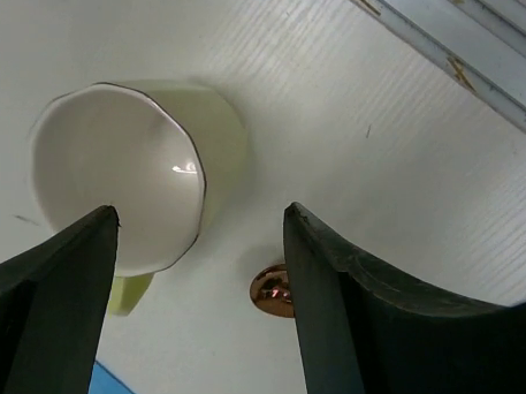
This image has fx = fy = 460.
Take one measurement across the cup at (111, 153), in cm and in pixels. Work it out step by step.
Actual span ≈ 8.0 cm
Edge pixels: (54, 100), (198, 235)
Apparent span = √((198 - 54)² + (235 - 100)²) = 197 px
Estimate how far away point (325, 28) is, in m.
0.259
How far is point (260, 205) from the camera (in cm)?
28.9
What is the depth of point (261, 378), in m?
0.313
